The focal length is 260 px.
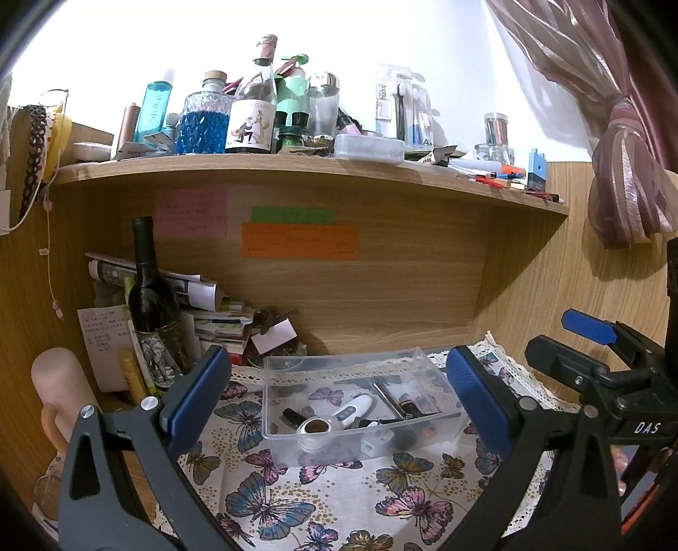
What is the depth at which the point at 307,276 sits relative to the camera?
0.47m

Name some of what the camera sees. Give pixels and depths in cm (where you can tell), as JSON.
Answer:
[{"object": "slim metal rod", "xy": [388, 401], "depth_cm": 38.5}, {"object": "butterfly-print cloth", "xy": [322, 500]}]

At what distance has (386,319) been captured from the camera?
533 millimetres

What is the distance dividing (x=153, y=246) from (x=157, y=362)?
0.477ft

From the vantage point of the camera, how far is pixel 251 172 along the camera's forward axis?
0.23 meters

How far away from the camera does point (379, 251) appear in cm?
48.9

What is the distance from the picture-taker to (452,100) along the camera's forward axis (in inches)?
17.48

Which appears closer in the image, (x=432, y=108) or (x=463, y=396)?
(x=463, y=396)

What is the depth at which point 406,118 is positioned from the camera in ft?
1.28

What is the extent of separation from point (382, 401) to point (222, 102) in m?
0.47

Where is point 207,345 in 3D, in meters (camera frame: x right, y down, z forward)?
(-0.199, 0.108, 0.347)

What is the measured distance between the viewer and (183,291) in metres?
0.31

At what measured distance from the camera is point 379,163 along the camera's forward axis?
22.9cm

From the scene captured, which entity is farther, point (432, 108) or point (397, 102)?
point (432, 108)

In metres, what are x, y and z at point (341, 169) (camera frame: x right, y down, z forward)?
(0.002, -0.096, 0.226)

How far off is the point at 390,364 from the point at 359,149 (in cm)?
39.3

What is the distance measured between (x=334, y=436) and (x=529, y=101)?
724mm

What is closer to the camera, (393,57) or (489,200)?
(489,200)
